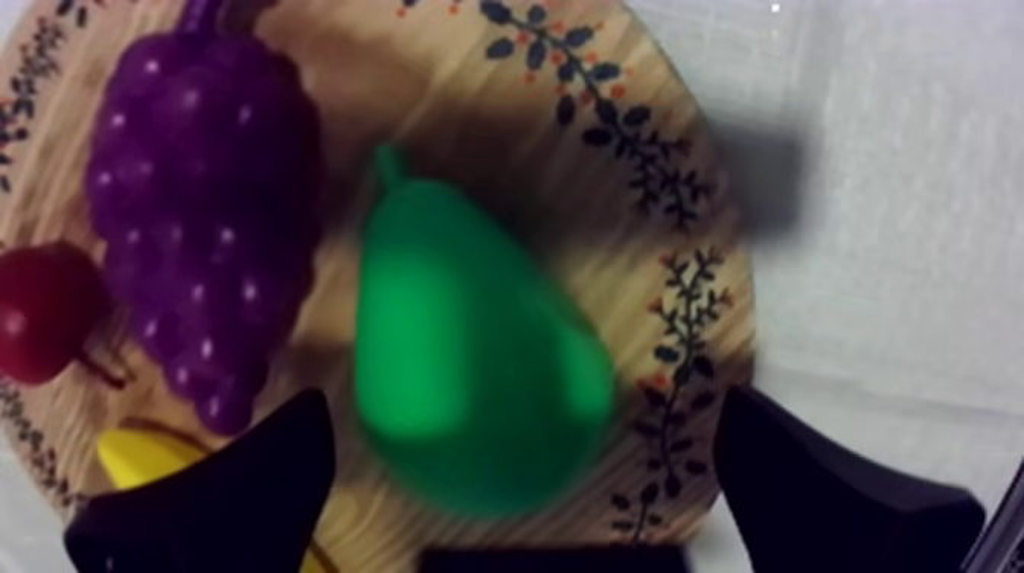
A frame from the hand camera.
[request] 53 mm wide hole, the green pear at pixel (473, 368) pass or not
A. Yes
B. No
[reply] B. No
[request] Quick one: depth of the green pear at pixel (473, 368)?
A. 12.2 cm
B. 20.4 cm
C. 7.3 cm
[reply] A. 12.2 cm
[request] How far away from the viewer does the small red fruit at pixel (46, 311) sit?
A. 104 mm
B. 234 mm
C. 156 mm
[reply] C. 156 mm
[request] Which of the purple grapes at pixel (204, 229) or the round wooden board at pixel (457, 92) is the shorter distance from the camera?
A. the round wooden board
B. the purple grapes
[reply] B. the purple grapes
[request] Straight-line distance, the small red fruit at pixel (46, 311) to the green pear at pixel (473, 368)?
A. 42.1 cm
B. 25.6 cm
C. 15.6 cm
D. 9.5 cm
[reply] C. 15.6 cm
